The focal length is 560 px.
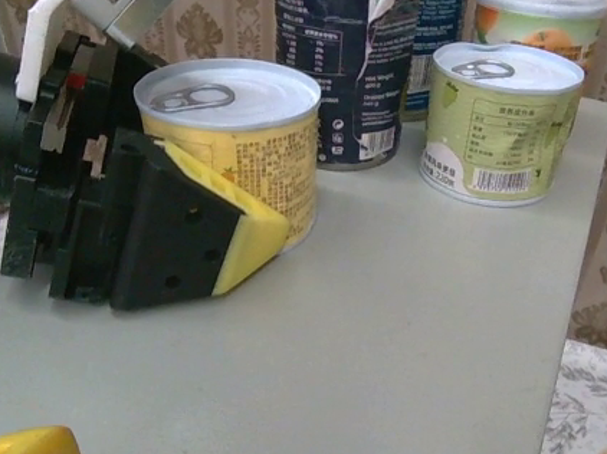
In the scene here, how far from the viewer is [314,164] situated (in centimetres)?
24.1

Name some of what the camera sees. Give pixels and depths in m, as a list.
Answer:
- yellow can (232, 130): 0.206 m

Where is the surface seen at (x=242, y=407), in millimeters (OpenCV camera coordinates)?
(-19, 56, 176)

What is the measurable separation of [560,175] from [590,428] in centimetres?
39.7

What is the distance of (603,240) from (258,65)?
52.8cm

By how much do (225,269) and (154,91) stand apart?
7.7 centimetres

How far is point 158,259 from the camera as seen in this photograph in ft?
0.652

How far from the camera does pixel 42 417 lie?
172 millimetres

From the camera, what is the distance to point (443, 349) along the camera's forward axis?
197mm

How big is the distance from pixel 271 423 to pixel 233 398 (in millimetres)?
15

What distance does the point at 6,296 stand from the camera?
0.217 m

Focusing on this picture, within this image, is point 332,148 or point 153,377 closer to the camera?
point 153,377

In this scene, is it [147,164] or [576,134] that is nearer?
[147,164]

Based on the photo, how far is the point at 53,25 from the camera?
186 millimetres

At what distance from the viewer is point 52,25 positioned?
18.4 cm

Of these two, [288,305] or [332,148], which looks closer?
[288,305]

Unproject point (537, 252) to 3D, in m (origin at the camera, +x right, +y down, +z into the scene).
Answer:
(0.106, 0.011, 0.247)

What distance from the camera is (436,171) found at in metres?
0.290
